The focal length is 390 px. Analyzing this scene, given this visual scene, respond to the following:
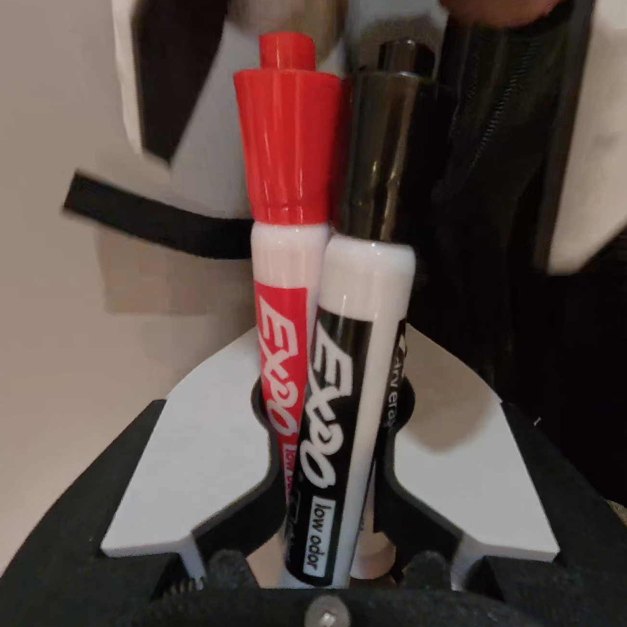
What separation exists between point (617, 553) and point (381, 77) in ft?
0.264

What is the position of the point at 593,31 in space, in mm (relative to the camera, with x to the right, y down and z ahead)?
(26, -26, 38)

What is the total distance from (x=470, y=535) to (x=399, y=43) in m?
0.076

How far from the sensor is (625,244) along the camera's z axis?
0.182 metres

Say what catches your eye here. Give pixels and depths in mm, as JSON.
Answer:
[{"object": "black strap", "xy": [153, 213], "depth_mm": 152}]

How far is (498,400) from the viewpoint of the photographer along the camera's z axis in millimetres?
89

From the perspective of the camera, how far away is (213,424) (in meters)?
0.085

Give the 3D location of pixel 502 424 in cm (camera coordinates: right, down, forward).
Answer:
(4.2, 2.5, 8.1)

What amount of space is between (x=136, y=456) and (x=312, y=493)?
0.037m

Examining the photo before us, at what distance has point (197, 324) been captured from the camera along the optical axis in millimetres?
161

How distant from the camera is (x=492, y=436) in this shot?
0.258ft

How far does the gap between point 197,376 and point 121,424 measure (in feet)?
0.262

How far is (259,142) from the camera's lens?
0.070 metres

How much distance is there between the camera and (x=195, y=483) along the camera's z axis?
0.232 ft

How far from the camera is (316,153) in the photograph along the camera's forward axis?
0.069m
